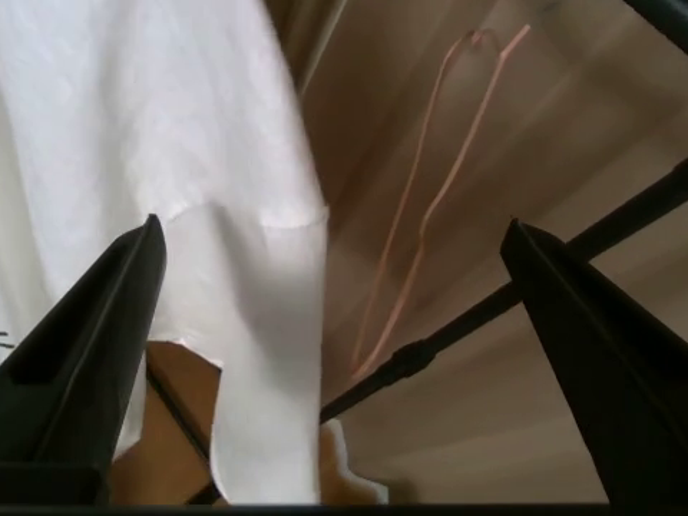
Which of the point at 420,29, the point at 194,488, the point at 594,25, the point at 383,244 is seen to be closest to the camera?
the point at 594,25

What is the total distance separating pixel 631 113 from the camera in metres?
0.51

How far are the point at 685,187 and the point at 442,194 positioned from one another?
39.6 cm

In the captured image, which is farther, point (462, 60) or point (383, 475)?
point (383, 475)

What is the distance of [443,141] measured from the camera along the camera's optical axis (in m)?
0.68

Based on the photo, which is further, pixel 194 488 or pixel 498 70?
pixel 194 488

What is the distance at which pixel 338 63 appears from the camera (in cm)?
71.0

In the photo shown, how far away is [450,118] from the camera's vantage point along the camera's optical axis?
648 millimetres

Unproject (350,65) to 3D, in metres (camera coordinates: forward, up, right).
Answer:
(0.709, 0.293, 0.009)

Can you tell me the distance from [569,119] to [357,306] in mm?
583

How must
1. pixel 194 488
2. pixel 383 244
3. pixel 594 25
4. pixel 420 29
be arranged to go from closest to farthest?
pixel 594 25, pixel 420 29, pixel 383 244, pixel 194 488

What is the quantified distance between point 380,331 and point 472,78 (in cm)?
54.0

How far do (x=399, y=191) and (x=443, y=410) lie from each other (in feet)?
1.54

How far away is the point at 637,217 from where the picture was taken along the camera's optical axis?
37.6 centimetres

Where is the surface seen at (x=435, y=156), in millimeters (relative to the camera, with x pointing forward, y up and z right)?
(699, 149, 133)

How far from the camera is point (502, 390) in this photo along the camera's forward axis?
2.671 ft

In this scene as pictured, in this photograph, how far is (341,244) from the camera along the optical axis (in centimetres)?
91.4

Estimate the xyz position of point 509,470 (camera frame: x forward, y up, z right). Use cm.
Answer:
(90.7, -40.6, 31.3)

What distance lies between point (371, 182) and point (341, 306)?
0.37 metres

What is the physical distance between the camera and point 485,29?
55.2 cm

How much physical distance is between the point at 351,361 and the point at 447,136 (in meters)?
0.61

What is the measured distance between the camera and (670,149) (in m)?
0.50

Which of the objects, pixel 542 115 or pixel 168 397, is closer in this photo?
pixel 542 115
